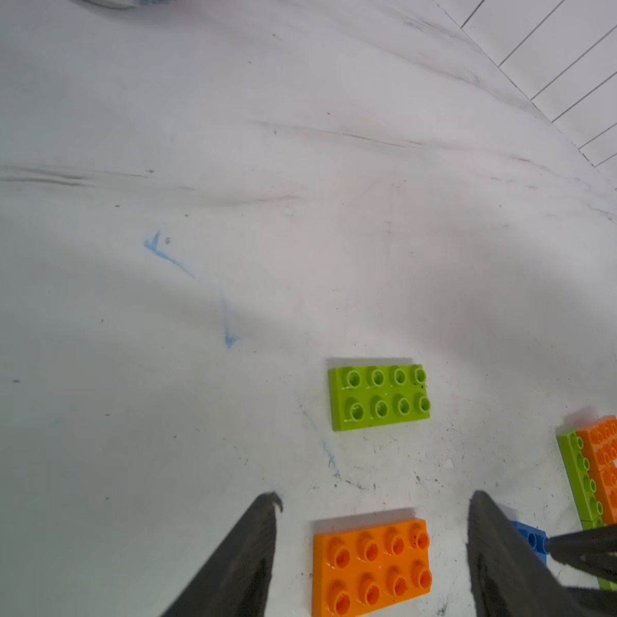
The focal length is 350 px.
Test item: indicate whether the lime-green brick at 378,395 is located left or right of the gripper.
a: right
b: left
-> a: right
Which direction along the image's vertical axis must the gripper shift to point at the orange brick at 370,562?
a: down
b: up
-> a: down
Tool tip moves 20 centimetres along its heading. Still short of the lime-green brick at 378,395 afterwards?
a: Yes
b: No
-> b: No
Quick check: fingertips to the orange brick at 370,562, along the approach axis, how far?
a: 3.3 centimetres
b: 1.5 centimetres
c: 2.2 centimetres
-> a: 3.3 centimetres
